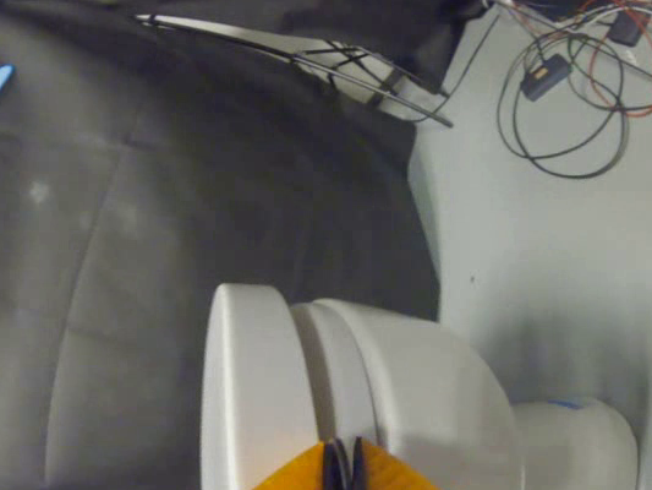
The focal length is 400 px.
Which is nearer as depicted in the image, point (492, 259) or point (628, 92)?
point (628, 92)

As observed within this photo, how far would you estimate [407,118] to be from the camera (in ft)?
3.586

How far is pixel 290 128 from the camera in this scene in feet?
2.770

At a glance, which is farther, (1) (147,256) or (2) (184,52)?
(2) (184,52)

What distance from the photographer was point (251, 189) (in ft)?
2.424

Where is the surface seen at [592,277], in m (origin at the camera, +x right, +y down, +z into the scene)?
(0.355, 0.038, 0.450)

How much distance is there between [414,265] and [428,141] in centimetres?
43.0

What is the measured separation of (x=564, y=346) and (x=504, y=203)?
1.097 ft

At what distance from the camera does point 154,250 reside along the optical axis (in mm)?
625

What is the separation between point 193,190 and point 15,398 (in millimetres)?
519

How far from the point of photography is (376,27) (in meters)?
0.890

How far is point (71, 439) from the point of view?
473mm

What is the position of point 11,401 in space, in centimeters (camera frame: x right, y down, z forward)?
(-51.7, 26.2, 45.1)

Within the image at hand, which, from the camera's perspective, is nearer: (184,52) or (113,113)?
(113,113)

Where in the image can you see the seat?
(329, 365)

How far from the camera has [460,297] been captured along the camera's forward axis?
2.497 feet

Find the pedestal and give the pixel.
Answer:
[584, 475]

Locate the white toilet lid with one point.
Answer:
(246, 390)

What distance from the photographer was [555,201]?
1.821ft

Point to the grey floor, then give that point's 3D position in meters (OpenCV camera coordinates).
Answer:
(651, 243), at (0.384, -0.019, 0.362)

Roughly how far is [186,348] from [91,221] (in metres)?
0.297
